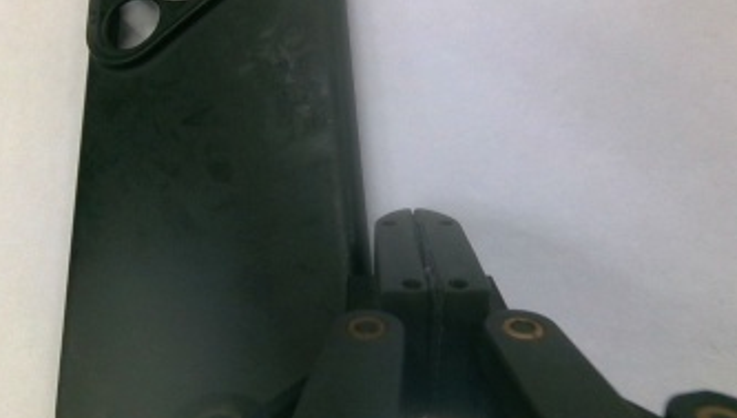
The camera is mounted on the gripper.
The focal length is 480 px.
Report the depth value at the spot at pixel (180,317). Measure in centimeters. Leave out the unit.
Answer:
9.8
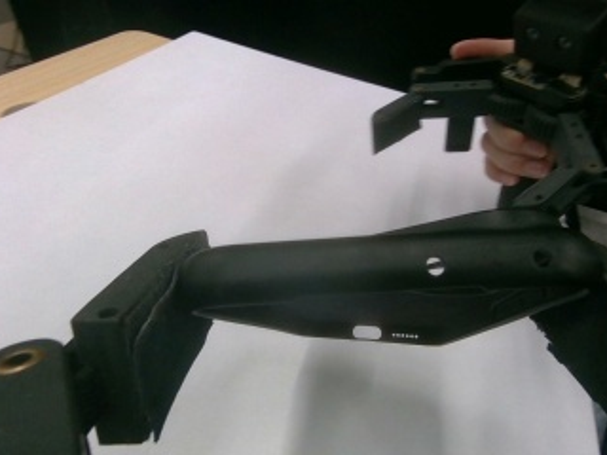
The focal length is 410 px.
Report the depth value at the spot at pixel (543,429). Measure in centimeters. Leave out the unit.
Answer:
22.3
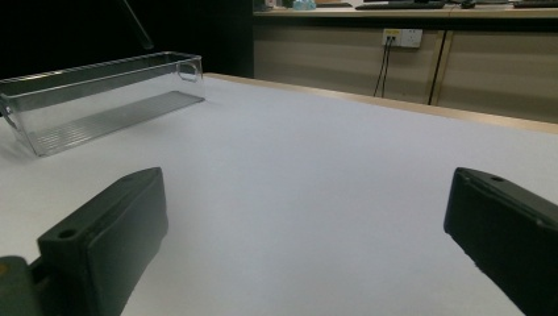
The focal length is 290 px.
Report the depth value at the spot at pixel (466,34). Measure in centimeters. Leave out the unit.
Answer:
124.3
